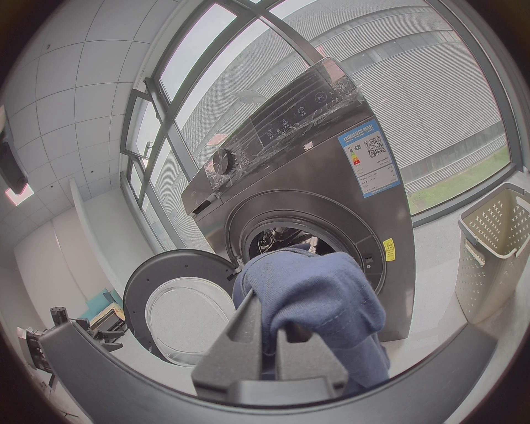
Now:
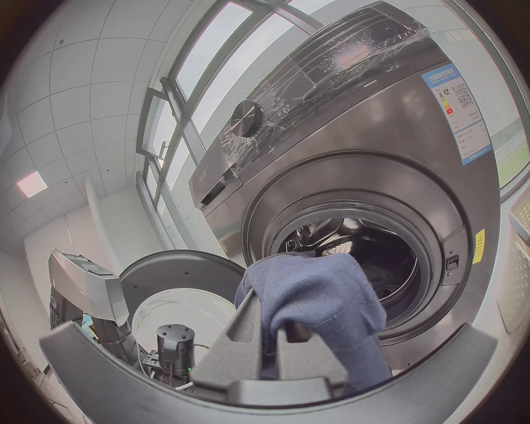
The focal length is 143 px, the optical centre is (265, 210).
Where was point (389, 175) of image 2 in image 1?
[313, 203]
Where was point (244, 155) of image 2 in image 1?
[223, 185]
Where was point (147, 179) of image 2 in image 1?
[131, 178]
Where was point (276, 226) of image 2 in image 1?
[248, 230]
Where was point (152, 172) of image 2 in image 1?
[136, 171]
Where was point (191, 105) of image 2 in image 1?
[174, 107]
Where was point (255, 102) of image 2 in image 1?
[228, 150]
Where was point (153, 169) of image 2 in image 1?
[137, 168]
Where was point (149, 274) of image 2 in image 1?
[158, 269]
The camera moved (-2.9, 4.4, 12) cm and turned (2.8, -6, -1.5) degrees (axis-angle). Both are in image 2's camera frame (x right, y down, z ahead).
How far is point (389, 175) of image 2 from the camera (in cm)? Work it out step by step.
In image 1: (313, 203)
Lens distortion: too large to triangulate
Depth by eye ≈ 13.4 cm
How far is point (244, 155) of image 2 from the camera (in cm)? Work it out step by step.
In image 1: (223, 185)
Lens distortion: small
Corrected for the turn = (223, 185) rotated by (-2.8, 6, 1.5) degrees = (240, 192)
Parallax in y = 192 − 155 = 37 px
Pixels from centre = 192 − 210 = -18 px
Depth = (focal length × move down − pixels from centre × move ahead) ÷ parallax = (143 × 4.4 − (-18) × 12) ÷ 37 = (629.2 − (-216)) ÷ 37 = 845.2 ÷ 37 = 22.8 cm
